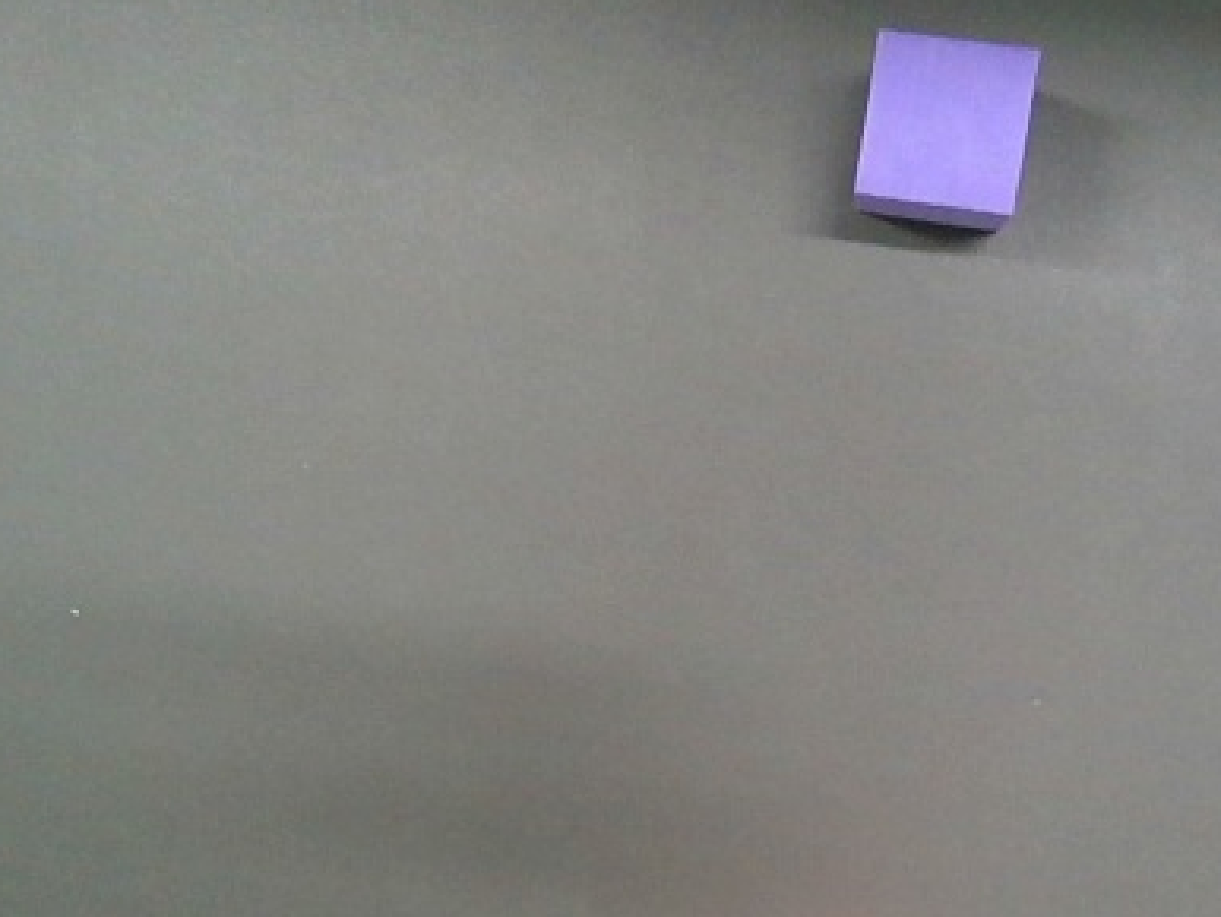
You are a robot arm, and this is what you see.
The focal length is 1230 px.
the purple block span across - 5.9 centimeters.
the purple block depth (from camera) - 45.7 centimeters.
